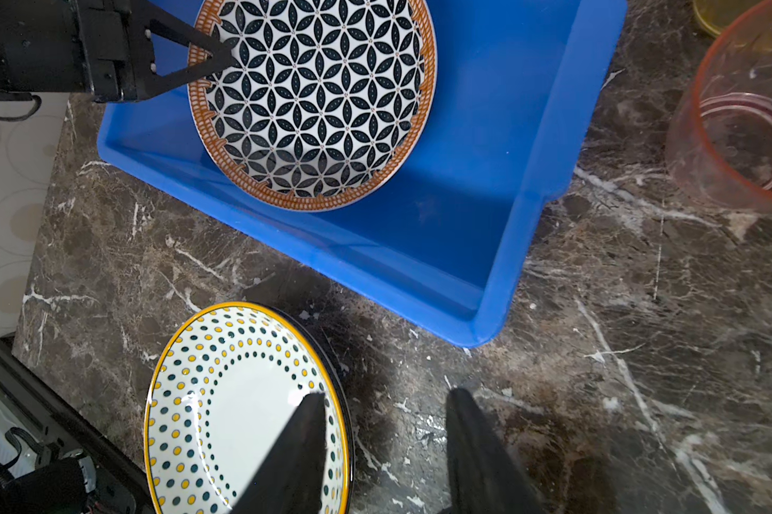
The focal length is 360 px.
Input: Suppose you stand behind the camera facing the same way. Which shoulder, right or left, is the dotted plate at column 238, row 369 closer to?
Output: left
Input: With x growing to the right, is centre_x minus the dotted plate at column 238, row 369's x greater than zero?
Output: yes
